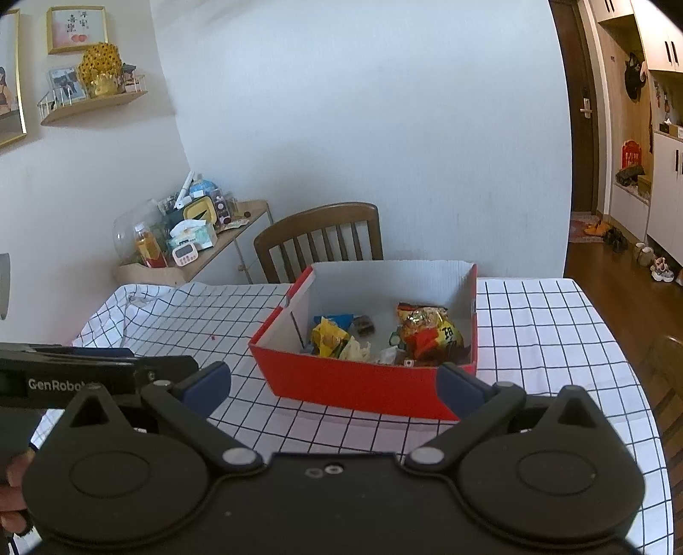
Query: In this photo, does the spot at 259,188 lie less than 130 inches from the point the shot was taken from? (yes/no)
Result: Yes.
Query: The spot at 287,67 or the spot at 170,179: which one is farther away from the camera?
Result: The spot at 170,179.
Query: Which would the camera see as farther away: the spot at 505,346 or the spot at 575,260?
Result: The spot at 575,260.
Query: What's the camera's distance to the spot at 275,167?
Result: Roughly 48.8 inches.
